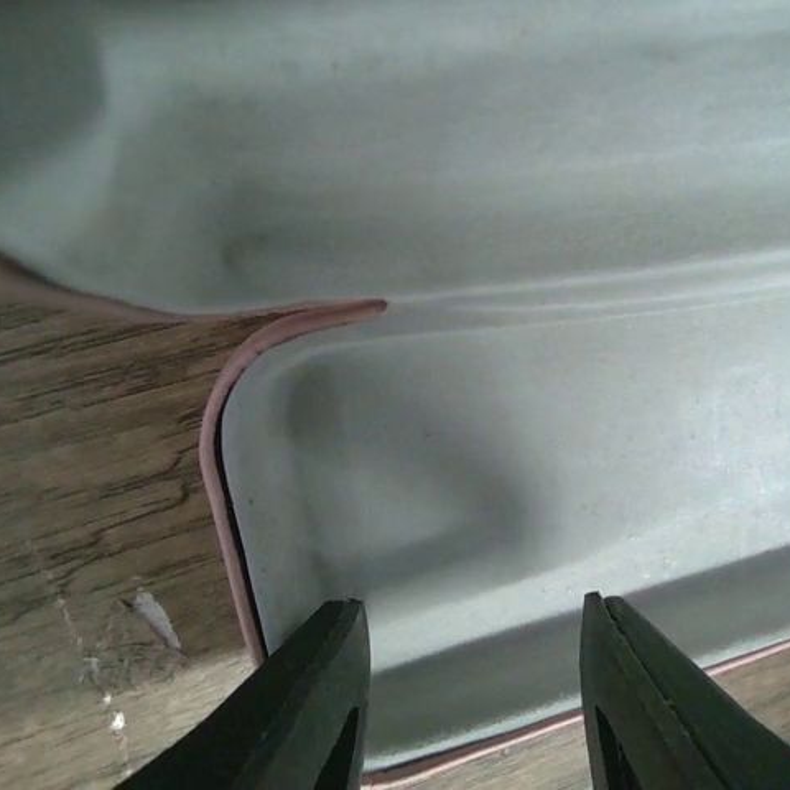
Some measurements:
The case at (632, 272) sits six centimetres from the gripper's fingertips.
